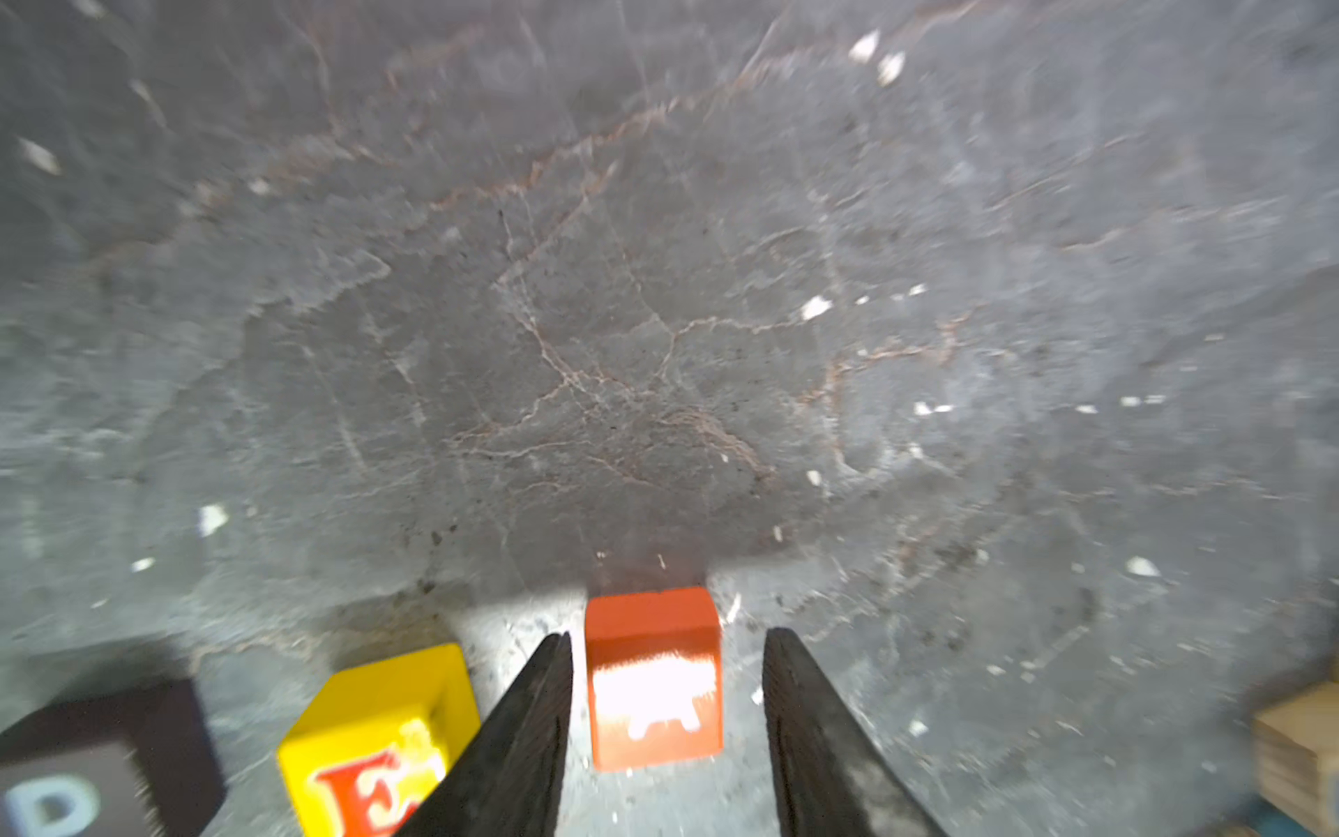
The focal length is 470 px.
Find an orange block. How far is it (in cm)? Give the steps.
Position in the image: (653, 674)
Endpoints: (587, 684), (722, 675)
Span in pixels = sqrt((722 - 587)^2 + (684 - 675)^2) = 135 px
Actual span ≈ 2.9 cm
Depth = focal length * actual span / span in pixels = 470 * 2.9 / 135 = 10.1 cm
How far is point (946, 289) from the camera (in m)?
0.113
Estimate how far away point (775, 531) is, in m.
0.116
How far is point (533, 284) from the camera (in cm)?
10.0
